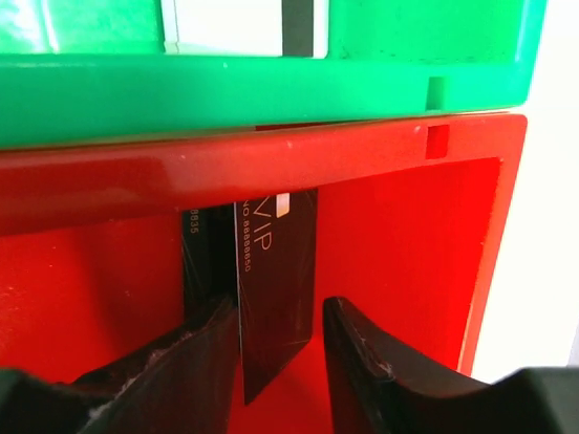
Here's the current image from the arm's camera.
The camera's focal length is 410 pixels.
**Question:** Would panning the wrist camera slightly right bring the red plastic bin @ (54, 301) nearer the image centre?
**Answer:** no

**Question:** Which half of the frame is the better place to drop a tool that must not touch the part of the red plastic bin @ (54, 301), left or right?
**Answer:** right

